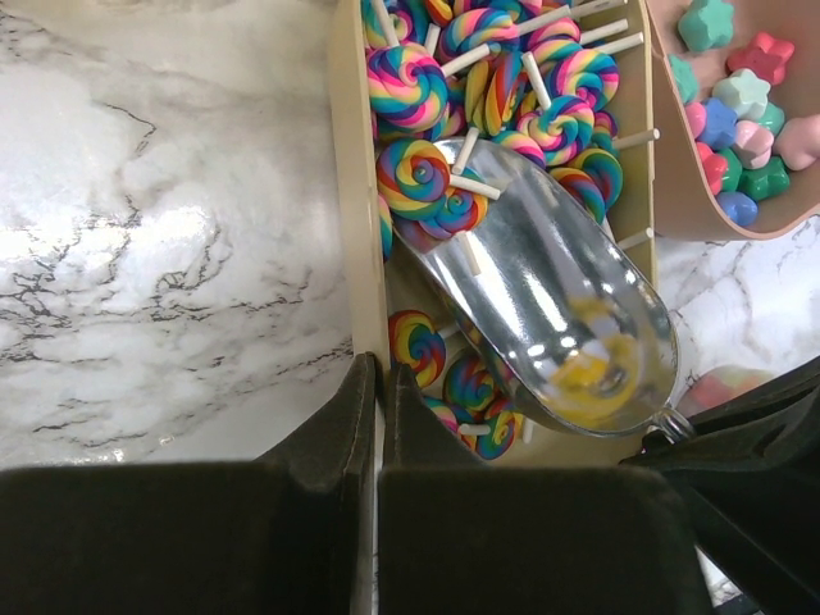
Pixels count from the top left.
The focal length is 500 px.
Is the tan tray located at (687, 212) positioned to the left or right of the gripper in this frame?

It's right for the tan tray located at (687, 212).

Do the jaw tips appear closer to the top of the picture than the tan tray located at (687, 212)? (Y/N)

N.

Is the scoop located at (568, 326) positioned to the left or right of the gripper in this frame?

It's right for the scoop located at (568, 326).

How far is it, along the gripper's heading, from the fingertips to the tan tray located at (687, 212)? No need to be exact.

The tan tray located at (687, 212) is 7 centimeters ahead.

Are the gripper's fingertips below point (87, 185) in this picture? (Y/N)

Y.

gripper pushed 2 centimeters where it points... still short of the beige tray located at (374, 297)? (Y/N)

N

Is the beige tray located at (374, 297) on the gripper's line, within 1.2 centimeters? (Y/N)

N

